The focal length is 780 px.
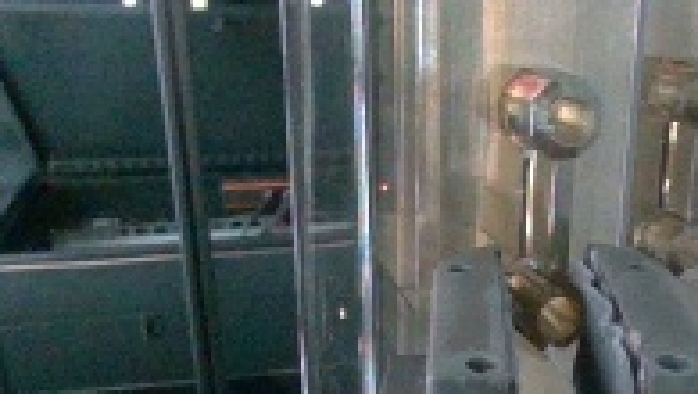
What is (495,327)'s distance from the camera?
0.279 feet

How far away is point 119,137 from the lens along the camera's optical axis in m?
1.790

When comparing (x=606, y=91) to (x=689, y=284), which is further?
(x=689, y=284)

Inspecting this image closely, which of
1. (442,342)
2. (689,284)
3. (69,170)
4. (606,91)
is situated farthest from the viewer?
(69,170)

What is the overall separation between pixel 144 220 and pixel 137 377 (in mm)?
600

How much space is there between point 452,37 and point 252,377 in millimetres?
1178

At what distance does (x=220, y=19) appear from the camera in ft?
5.025

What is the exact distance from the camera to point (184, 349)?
4.241 ft

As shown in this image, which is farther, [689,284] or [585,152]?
[689,284]

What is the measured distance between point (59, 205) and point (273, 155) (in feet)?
1.552

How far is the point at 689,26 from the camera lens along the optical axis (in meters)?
0.106

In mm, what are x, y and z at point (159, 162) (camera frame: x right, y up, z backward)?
(-408, 68, -1821)

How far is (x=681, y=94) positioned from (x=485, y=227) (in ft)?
0.113

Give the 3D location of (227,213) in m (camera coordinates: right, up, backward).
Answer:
(-0.268, -0.042, -1.840)

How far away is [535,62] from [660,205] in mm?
34

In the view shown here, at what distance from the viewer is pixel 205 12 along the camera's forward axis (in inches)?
59.82

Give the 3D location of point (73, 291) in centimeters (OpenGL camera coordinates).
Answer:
(-41.5, -15.0, -125.9)

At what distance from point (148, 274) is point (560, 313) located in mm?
1215

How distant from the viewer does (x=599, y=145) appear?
0.107 metres

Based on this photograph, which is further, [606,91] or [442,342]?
[606,91]

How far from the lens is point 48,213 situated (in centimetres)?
181.6

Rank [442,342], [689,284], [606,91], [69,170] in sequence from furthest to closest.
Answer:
[69,170] > [689,284] > [606,91] > [442,342]

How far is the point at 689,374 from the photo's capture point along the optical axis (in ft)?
0.231
